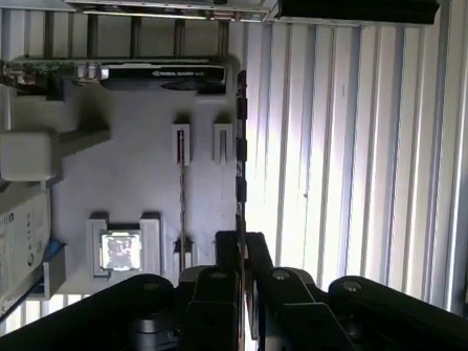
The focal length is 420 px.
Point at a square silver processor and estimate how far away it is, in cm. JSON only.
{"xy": [120, 245], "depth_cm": 36.3}
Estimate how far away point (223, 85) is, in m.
0.319
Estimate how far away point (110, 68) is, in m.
0.293
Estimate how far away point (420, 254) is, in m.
0.384
